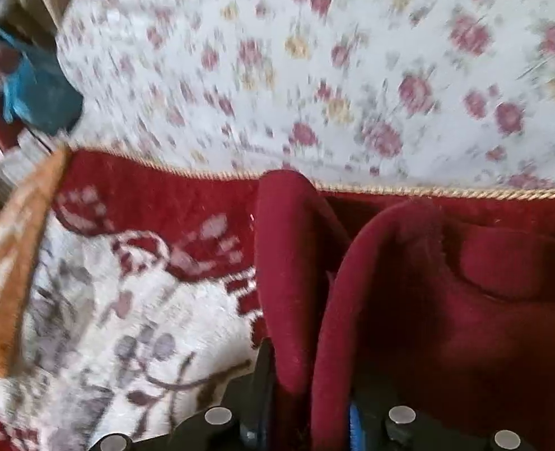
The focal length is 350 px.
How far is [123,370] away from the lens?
262 mm

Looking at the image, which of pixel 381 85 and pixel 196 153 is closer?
pixel 381 85

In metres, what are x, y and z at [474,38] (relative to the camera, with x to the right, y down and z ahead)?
(0.119, -0.121, 0.167)

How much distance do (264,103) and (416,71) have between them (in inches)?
5.68

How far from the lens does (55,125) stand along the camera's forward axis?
80.3cm

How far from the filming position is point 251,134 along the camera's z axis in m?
0.335

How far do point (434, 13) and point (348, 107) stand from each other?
100 millimetres

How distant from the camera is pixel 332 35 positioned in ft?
0.759

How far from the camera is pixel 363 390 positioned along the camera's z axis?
86 millimetres

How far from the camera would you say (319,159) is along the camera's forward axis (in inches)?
11.81

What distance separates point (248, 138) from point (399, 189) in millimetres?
158

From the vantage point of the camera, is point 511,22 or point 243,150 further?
point 243,150

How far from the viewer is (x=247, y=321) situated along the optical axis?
231mm

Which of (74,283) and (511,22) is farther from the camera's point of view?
(74,283)

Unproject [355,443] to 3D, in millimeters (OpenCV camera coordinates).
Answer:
(18, 52, 70)

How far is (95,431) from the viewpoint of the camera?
230mm

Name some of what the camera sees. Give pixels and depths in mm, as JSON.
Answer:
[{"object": "white floral quilt", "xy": [383, 22], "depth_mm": 202}, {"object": "red garment", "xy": [495, 369], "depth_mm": 119}, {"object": "teal bag", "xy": [38, 94], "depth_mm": 698}]

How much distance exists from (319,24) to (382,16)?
0.053 m
